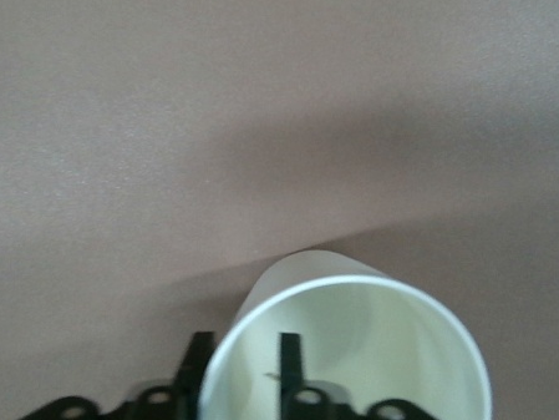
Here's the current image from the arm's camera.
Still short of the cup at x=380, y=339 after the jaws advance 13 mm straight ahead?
yes
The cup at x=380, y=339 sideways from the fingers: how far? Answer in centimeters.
right by 5.3 cm
